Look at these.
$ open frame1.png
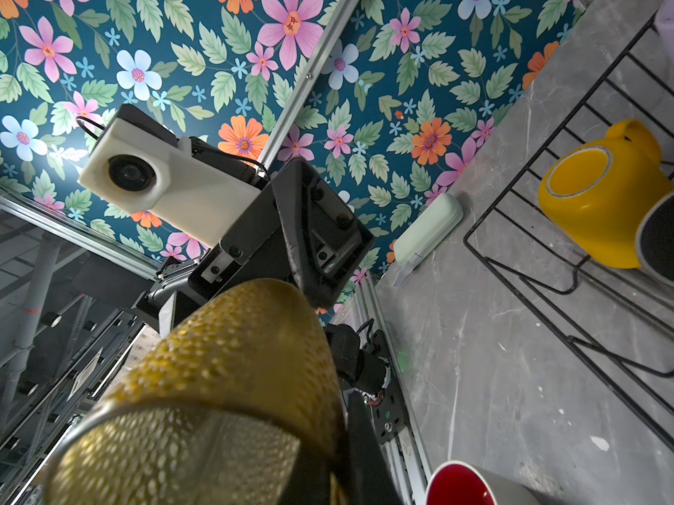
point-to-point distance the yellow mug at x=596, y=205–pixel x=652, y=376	15.1 cm
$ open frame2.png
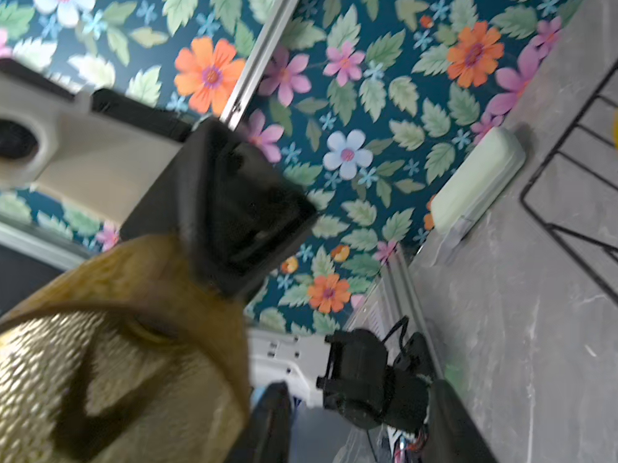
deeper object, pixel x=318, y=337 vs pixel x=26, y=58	pixel x=26, y=58
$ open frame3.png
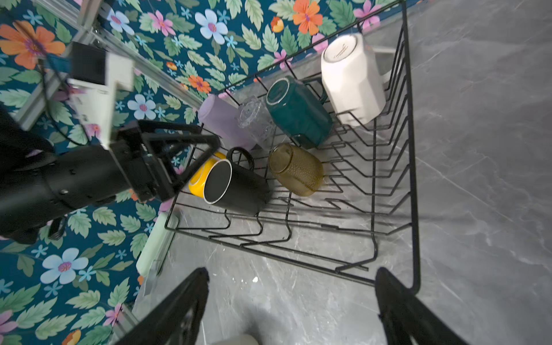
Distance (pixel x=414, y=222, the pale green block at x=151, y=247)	67.3 cm
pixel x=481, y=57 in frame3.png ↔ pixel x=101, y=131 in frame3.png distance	49.3 cm
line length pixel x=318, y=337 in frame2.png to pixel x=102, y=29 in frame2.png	55.6 cm
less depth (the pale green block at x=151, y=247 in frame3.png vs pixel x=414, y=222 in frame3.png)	pixel x=414, y=222 in frame3.png
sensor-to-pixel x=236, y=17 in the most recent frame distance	50.5 cm
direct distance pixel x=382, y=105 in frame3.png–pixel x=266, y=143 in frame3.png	23.4 cm
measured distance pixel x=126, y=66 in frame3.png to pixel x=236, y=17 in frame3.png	40.9 cm
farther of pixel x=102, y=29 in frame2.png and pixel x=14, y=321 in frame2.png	pixel x=102, y=29 in frame2.png
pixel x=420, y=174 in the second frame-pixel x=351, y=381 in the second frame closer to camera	pixel x=351, y=381 in the second frame
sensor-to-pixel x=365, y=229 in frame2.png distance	81.9 cm
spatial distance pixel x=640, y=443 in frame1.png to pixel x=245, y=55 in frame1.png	77.6 cm
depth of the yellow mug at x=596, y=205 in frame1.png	23.1 cm
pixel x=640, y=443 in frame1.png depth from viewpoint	23.8 cm
